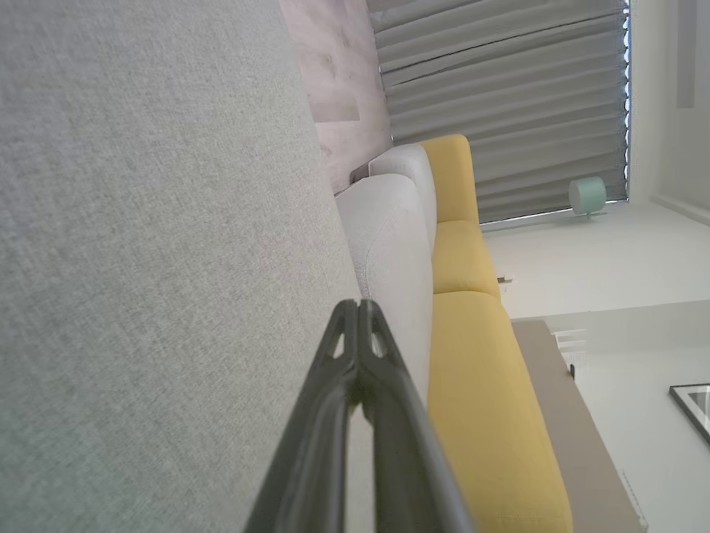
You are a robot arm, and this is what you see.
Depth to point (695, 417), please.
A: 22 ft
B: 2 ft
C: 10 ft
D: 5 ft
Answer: D
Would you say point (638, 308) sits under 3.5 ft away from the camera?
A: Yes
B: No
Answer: B
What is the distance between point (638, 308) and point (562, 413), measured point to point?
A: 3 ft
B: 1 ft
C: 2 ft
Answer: A
